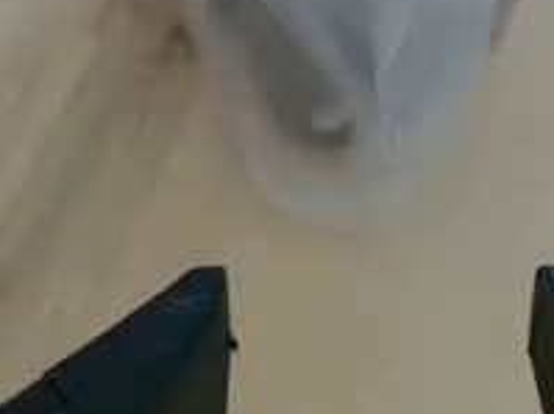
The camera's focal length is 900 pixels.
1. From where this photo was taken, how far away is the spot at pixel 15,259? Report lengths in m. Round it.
About 0.26m from the camera.
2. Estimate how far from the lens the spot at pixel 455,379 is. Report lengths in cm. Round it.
That's 26cm.
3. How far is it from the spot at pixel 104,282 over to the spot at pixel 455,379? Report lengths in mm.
Just about 105mm.
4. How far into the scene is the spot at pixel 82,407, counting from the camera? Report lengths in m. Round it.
I'd say 0.07m.
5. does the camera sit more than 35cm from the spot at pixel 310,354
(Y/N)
N
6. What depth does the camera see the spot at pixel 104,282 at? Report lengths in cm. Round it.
It's roughly 26cm from the lens.
